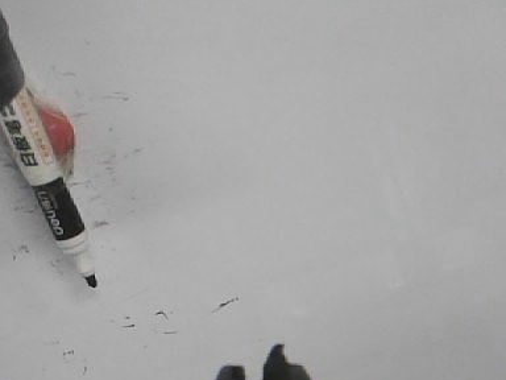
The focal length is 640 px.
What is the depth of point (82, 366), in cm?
35.9
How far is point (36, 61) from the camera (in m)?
0.284
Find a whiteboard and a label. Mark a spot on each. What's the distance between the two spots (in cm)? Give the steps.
Whiteboard: pixel (409, 180), depth ≈ 34.8 cm
Label: pixel (19, 120), depth ≈ 26.8 cm
Gap in the image plane ≈ 17.9 cm
Depth gap = 34.8 − 26.8 = 8.0 cm
Straight-line distance = √(gap in the image plane² + depth gap²) = √(17.9² + 8.0²) = 19.6 cm
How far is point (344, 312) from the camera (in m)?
0.378
